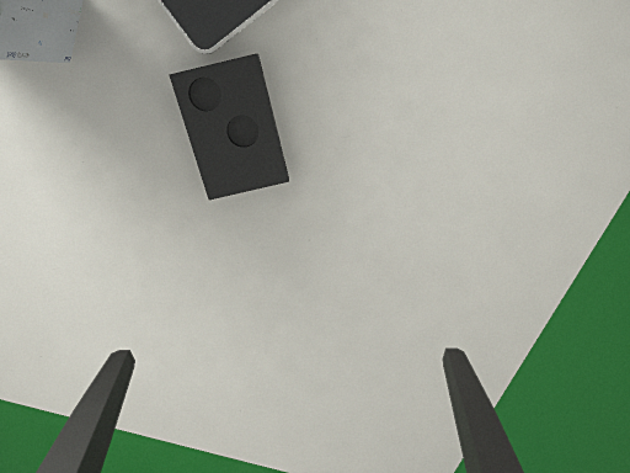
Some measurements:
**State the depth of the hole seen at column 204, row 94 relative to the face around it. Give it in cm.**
0.5 cm.

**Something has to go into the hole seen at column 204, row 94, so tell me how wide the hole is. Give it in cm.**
1.9 cm.

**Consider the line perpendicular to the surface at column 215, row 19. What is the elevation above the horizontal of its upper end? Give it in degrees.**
90 deg.

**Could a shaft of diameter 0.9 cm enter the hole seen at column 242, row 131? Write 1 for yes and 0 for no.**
1

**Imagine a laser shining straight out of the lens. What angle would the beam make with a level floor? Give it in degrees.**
70 deg.

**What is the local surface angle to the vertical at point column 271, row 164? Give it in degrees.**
90 deg.

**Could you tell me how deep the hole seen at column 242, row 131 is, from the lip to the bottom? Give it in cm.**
0.6 cm.

